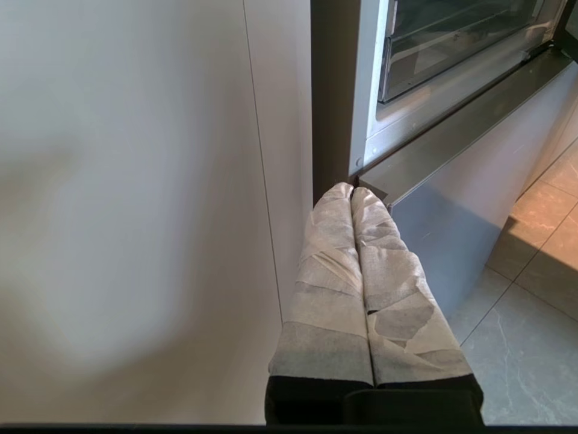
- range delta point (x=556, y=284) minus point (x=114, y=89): 1018mm
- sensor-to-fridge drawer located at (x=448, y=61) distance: 531mm
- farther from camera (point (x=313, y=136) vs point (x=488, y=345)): Point (x=488, y=345)
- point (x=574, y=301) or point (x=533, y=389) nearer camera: Point (x=533, y=389)
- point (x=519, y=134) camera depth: 653mm
